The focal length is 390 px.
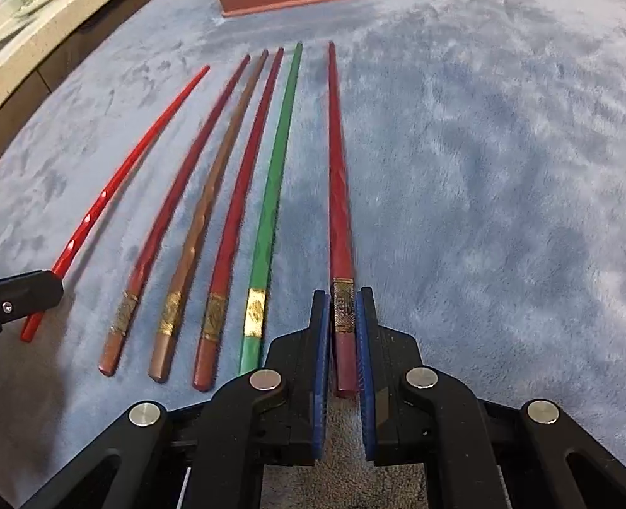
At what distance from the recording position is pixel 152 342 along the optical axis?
0.518 ft

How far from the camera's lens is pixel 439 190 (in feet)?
0.528

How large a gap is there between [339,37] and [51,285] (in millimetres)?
248

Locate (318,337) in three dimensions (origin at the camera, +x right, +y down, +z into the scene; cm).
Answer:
(0.1, 2.1, 9.8)

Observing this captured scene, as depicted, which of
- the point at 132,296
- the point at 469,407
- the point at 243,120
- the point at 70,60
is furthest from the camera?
the point at 70,60

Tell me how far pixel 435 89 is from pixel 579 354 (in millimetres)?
156

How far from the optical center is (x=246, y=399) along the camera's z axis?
7.4cm

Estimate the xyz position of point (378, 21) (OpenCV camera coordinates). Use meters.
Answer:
(0.048, -0.175, 0.254)

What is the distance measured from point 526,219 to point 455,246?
0.032 meters

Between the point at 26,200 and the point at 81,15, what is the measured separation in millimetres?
376

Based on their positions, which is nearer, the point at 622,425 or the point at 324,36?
the point at 622,425

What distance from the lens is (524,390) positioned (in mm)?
110

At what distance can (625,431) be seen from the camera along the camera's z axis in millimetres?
89

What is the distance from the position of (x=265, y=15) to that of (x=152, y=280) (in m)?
0.269

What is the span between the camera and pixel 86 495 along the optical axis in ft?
0.168

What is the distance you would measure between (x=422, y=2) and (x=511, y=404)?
0.966 ft

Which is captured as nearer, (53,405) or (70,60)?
(53,405)

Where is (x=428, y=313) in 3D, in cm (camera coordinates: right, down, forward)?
(4.1, 2.2, 13.5)

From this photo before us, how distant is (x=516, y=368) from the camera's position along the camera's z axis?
0.115m

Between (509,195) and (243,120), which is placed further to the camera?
(243,120)

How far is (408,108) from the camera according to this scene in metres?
0.193

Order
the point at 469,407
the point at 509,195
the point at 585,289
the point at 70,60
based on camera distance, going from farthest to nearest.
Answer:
the point at 70,60 > the point at 509,195 > the point at 585,289 > the point at 469,407

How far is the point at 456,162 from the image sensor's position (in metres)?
0.166
